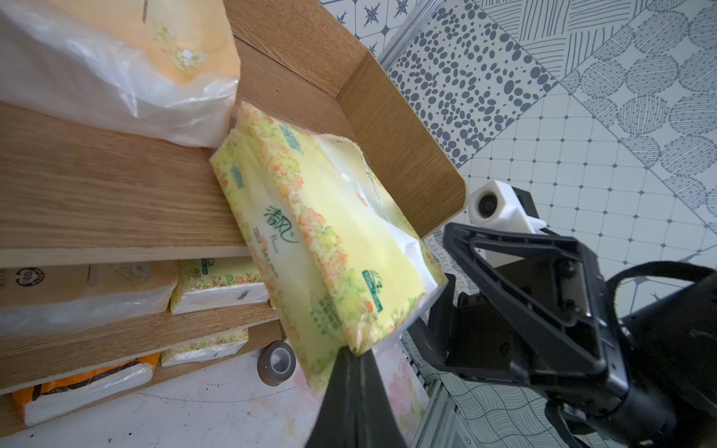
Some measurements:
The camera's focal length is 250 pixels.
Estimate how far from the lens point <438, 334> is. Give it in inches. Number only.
7.2
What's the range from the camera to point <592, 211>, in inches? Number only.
19.0
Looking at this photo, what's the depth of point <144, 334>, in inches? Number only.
8.1
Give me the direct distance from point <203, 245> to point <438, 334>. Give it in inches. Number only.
6.3
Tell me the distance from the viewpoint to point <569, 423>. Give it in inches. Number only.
6.2
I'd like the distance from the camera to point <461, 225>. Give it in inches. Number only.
5.2
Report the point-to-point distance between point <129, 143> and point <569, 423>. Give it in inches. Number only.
11.4
